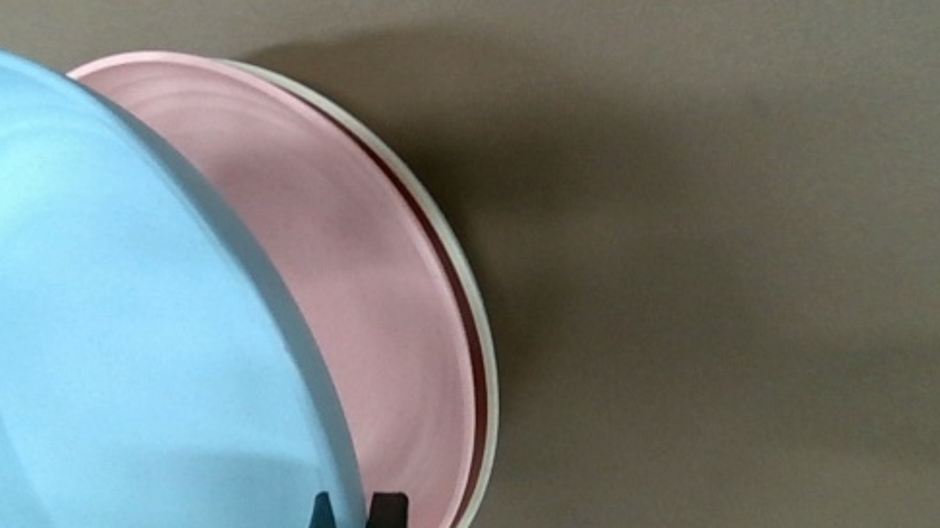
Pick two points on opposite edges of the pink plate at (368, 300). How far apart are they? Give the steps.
Actual size ≈ 15.1 cm
Opposite edges: (194, 56), (489, 478)
Size in the image = √((489 - 194)² + (478 - 56)²) = 515 px
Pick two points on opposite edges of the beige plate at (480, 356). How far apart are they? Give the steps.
Actual size ≈ 15.0 cm
Opposite edges: (195, 57), (488, 477)
Size in the image = √((488 - 195)² + (477 - 57)²) = 512 px
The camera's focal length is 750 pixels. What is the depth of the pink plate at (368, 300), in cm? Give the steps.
Depth = focal length × actual size / size in the image = 750 × 15.1 / 515 = 22.0 cm
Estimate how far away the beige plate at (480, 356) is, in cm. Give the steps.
Depth = focal length × actual size / size in the image = 750 × 15.0 / 512 = 22.0 cm
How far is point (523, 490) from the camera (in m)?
0.239
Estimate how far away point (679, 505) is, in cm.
22.3
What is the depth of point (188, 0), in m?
0.246
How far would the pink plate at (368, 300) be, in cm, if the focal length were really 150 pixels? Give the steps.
Depth = focal length × actual size / size in the image = 150 × 15.1 / 515 = 4.4 cm
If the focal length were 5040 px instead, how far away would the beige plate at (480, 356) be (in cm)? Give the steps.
Depth = focal length × actual size / size in the image = 5040 × 15.0 / 512 = 147.7 cm
